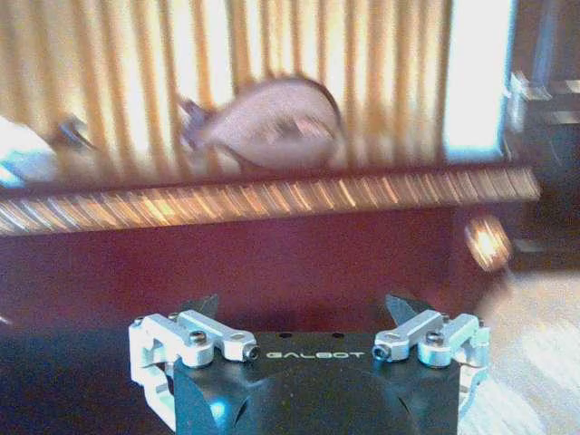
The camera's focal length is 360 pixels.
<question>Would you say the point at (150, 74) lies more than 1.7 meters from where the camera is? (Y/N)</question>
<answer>Y</answer>
